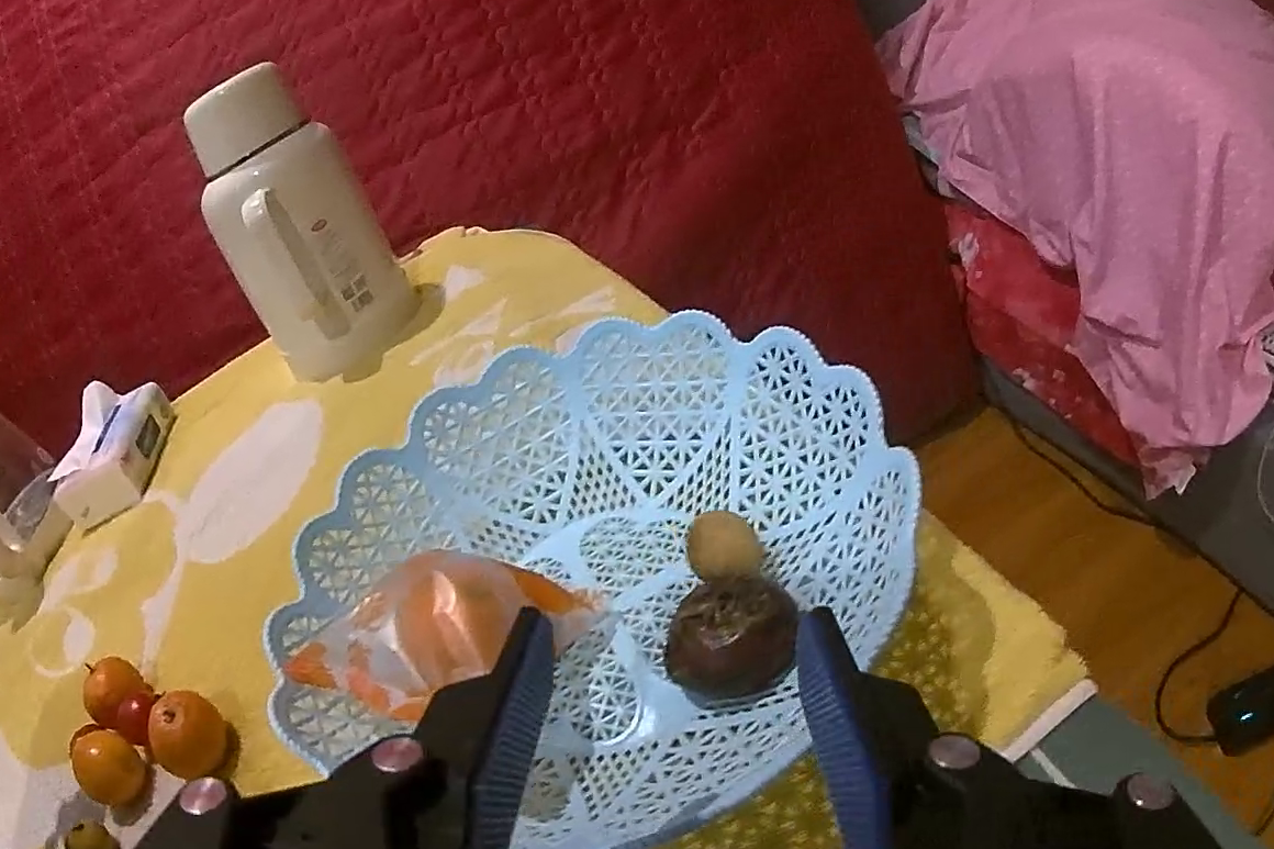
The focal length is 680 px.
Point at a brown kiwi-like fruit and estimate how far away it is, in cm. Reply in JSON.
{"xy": [734, 632], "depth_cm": 18.9}
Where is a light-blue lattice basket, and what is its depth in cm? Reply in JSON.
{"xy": [576, 464], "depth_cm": 28.8}
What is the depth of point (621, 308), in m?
0.429
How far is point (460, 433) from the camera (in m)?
0.282
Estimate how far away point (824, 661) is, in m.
0.106
